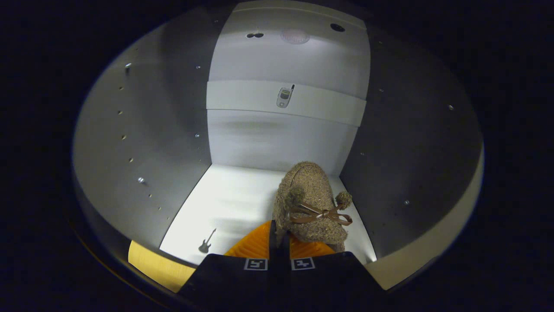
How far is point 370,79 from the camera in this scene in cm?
21.2

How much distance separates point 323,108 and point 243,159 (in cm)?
22.9

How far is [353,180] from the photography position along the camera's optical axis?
28.5cm

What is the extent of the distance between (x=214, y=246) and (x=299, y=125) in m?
0.297

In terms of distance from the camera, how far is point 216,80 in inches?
9.04

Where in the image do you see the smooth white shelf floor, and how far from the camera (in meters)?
(224, 203), 0.236 meters

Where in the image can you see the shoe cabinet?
(143, 143)

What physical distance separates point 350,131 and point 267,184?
23.2 centimetres

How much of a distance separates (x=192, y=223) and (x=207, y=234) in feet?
0.120

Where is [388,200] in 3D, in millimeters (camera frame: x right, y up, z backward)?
(170, -71, -167)

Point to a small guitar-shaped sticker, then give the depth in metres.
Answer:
(204, 245), 0.149 metres

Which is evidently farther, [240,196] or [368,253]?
[240,196]

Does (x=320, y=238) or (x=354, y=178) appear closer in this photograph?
(x=320, y=238)

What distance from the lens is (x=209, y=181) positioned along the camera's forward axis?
11.20 inches

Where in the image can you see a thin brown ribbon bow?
(320,214)

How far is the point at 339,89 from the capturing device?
0.788 ft

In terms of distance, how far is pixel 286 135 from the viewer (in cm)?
30.3

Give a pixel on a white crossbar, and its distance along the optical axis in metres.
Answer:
(247, 97), 0.256 metres

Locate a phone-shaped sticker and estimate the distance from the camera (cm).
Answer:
[284, 96], 25.5 cm

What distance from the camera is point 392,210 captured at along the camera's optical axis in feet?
0.499

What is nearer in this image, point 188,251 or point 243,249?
point 243,249

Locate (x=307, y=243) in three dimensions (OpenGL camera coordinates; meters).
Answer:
(0.021, -0.072, -0.091)

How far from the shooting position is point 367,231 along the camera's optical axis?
194 millimetres
